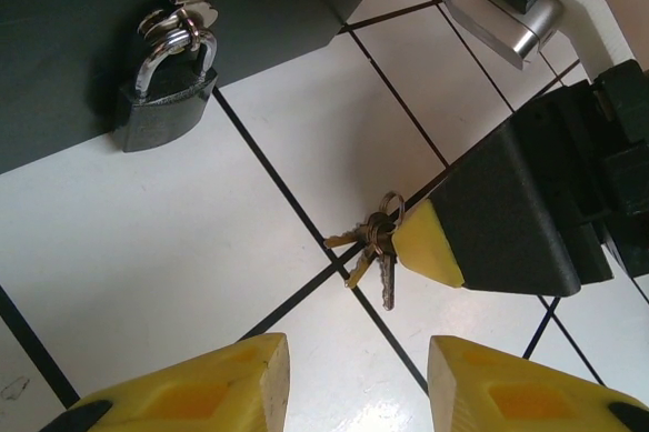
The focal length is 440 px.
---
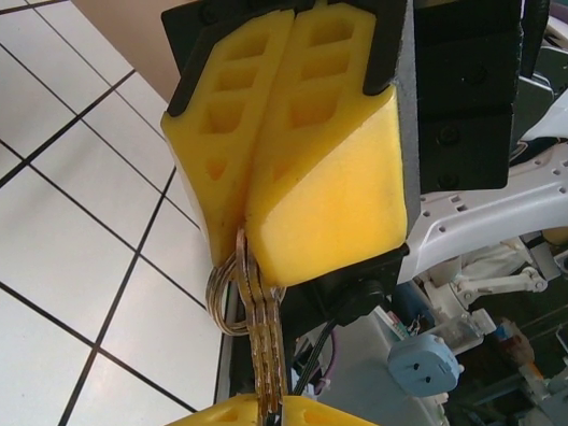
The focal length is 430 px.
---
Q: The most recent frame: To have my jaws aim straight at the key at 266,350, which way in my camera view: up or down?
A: up
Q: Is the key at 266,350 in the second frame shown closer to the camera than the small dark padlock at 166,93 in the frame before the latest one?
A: yes
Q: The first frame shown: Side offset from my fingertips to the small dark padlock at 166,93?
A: 60 millimetres to the left
